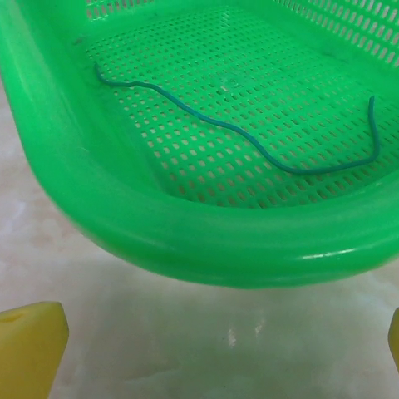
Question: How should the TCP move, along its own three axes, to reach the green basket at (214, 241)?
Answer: Left: 0.3 centimetres; up: 3.7 centimetres; back: 1.6 centimetres

